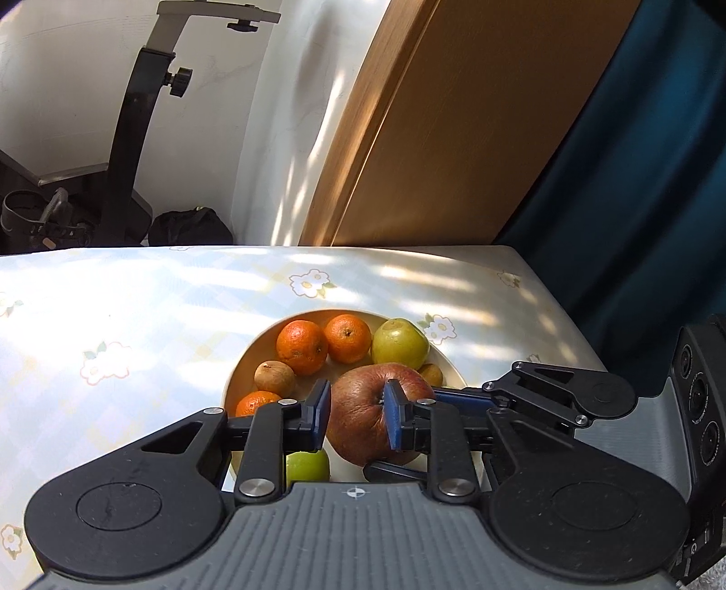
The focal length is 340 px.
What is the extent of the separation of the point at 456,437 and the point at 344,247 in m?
0.352

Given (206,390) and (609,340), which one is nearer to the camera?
(206,390)

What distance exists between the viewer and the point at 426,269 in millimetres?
414

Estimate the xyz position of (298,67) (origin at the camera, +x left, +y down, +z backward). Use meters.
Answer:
(0.100, -0.408, -0.468)

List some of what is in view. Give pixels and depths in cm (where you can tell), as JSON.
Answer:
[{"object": "floral-print counter", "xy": [135, 309], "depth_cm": 23.9}, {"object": "wooden panel", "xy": [453, 135], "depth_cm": 34.1}, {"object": "white wall", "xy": [68, 113]}]

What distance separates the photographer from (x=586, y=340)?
49.8 cm

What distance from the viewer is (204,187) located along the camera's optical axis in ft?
2.864

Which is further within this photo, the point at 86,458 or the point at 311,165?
the point at 311,165

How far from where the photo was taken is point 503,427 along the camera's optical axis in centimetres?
8.6

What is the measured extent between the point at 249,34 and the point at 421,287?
73.9 cm

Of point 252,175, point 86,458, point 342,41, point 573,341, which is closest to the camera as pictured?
point 86,458

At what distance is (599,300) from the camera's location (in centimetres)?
48.2

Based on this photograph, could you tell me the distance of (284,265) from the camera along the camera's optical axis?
0.336 m

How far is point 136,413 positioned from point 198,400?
0.158 feet

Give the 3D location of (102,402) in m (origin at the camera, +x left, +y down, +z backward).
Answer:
(0.178, 0.067, -0.181)

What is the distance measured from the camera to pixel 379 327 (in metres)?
0.292

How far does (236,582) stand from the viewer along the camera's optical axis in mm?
36

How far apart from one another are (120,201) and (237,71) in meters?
0.435
